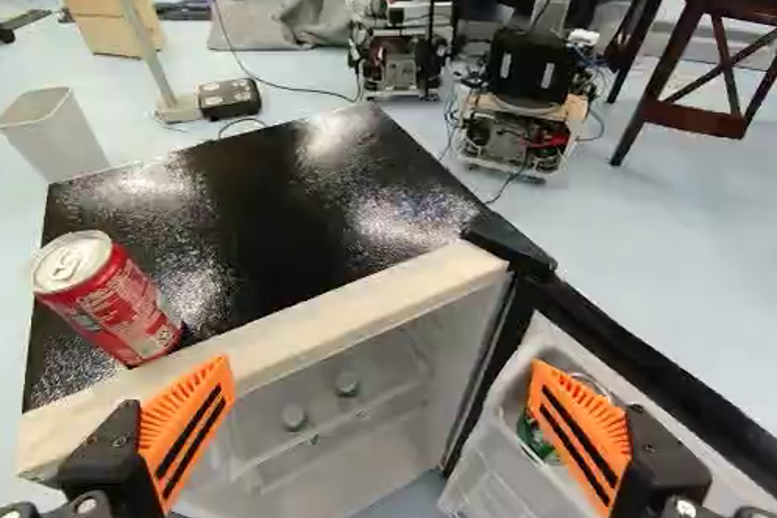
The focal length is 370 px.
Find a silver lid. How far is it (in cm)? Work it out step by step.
Location: (70, 258)
Opposite edges: (31, 270), (110, 251)
Apparent size = sqrt((110 - 31)**2 + (270 - 251)**2) = 81 px
Real size ~ 5.4 cm
Depth = focal length * real size / apparent size = 370 * 5.4 / 81 = 24.7 cm
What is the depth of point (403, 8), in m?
2.004
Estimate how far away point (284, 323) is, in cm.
33.5
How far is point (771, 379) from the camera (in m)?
1.136
